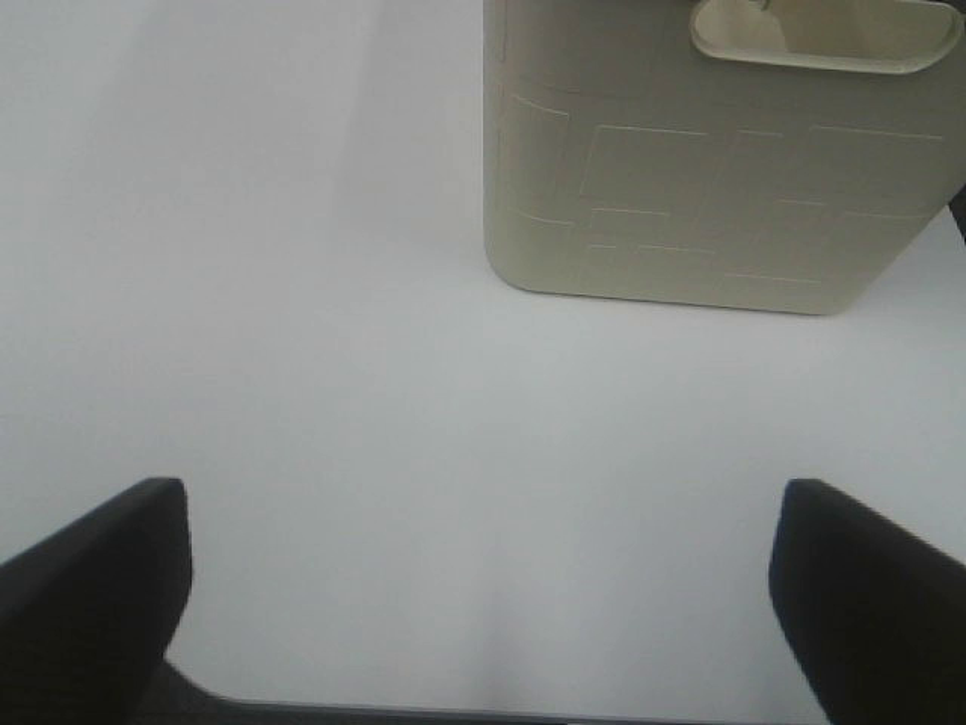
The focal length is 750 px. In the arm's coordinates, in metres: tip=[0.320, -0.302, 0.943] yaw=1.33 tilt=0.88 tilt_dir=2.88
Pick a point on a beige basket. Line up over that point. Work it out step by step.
Beige basket: pixel (679, 197)
Going straight down, the gripper lands at: (455, 673)
Error right in the image ≈ 0.095 m
Error up in the image ≈ 0.184 m
Image right, in the arm's axes = (cos(yaw), sin(yaw)) = (cos(1.33), sin(1.33)) = (0.238, 0.971)
Image up, in the arm's axes = (-sin(yaw), cos(yaw)) = (-0.971, 0.238)
Move = error right * image right + error up * image up = 0.095 * (0.238, 0.971) + 0.184 * (-0.971, 0.238) = (-0.156, 0.136) m
Target = tip + move = (0.320, -0.302) + (-0.156, 0.136) = (0.164, -0.166) m
Distance to move = sqrt((-0.156)^2 + 0.136^2) = 0.207 m
Lined up before the move (within 0.02 m)? 0.207 >= 0.02, so no
